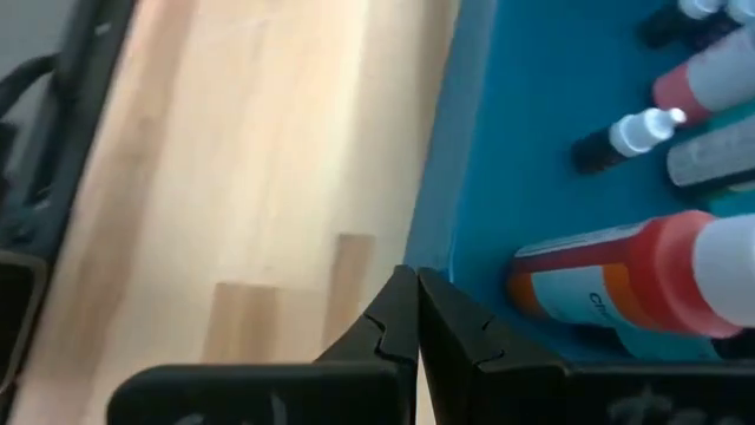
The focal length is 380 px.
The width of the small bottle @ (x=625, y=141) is 0.6 inches.
